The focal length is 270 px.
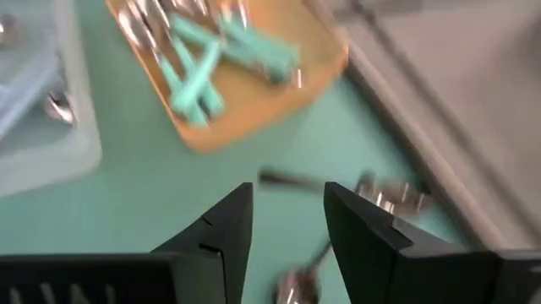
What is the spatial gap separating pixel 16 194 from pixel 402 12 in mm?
536

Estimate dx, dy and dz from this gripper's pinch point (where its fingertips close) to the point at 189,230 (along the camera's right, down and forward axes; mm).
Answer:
(-30, 1, -41)

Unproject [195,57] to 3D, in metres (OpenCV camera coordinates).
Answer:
(-0.085, -0.110, 0.323)

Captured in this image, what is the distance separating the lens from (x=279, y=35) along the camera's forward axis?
351mm

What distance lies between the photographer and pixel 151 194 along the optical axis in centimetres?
25.7

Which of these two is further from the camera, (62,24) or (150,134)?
(62,24)

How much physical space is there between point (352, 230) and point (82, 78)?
331mm

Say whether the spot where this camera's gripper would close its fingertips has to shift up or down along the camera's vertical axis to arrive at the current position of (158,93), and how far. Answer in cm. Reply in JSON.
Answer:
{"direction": "up", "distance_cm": 7.8}

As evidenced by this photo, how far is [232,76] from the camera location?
0.325 meters

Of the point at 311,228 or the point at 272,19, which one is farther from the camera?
the point at 272,19

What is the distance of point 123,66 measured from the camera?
1.028 feet

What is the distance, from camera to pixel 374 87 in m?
0.336

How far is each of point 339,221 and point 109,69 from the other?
0.319m

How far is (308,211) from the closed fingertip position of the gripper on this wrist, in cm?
17.1

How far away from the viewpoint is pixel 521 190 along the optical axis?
1.035 ft

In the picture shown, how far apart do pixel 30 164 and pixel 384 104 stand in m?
0.371

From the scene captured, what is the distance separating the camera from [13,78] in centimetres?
28.1

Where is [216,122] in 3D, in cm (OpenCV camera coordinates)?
(-5.4, -3.0, 28.9)

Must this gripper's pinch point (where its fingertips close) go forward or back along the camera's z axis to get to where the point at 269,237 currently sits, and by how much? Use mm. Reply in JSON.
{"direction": "forward", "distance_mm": 147}

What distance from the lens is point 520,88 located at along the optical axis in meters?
0.393

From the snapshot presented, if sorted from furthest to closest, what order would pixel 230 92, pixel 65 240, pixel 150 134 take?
pixel 230 92 → pixel 150 134 → pixel 65 240

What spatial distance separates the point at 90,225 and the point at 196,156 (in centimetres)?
10.9

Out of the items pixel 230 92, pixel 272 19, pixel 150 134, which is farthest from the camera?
pixel 272 19

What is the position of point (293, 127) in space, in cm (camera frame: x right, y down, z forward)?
(2.8, -2.6, 31.1)

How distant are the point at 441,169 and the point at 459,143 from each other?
53 mm

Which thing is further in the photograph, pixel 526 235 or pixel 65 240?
pixel 526 235

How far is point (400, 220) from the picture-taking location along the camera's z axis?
0.075 metres
